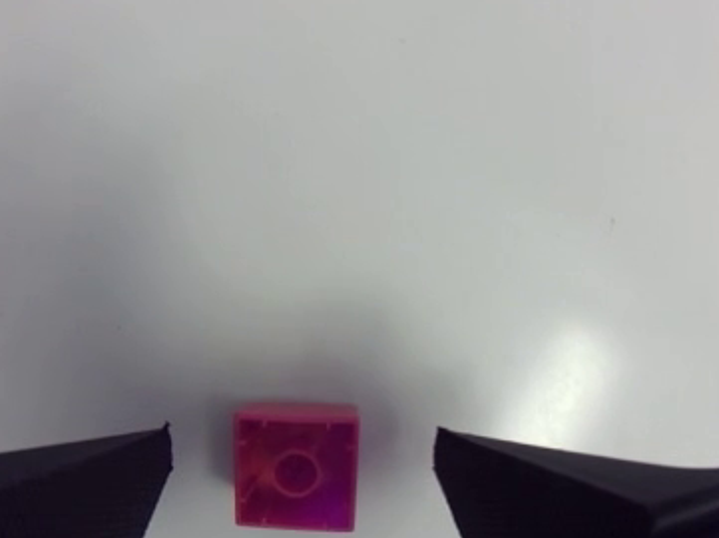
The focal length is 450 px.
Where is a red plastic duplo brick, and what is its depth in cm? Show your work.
Pixel: (293, 437)
Edge pixels: (236, 465), (355, 468)
Size in the image = √((355 - 236)² + (468 - 465)²) = 119 px
Physical size ≈ 3.1 cm
Distance = focal length · physical size / size in the image = 450 · 3.1 / 119 = 11.7 cm
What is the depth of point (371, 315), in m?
0.132
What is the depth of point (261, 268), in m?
0.135
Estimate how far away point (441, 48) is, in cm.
13.0
